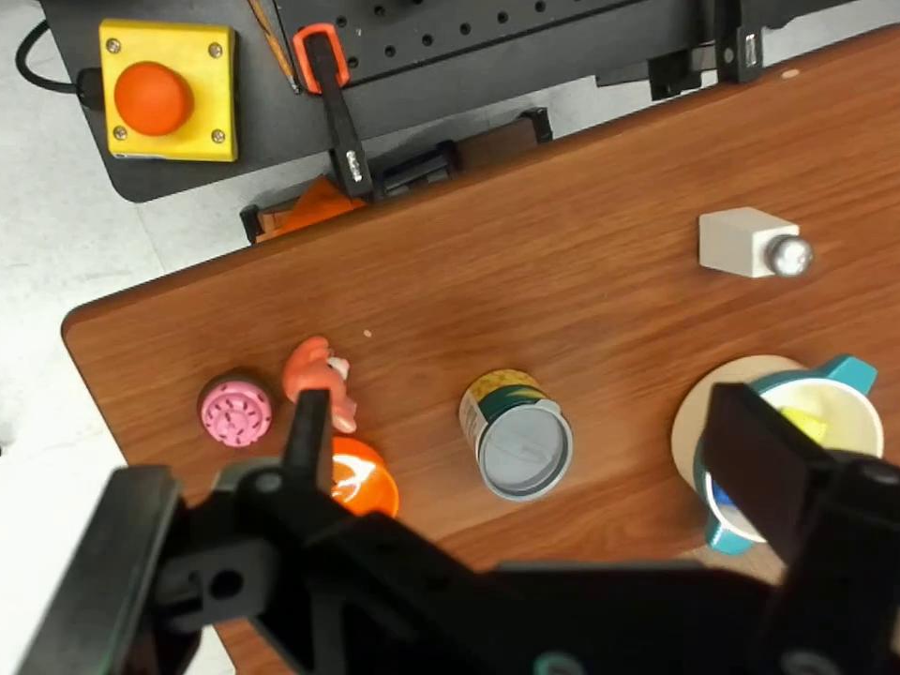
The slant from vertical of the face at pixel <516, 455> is 86°.
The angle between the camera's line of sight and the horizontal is 68°.
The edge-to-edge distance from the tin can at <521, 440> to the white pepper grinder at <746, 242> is 13.8 centimeters.
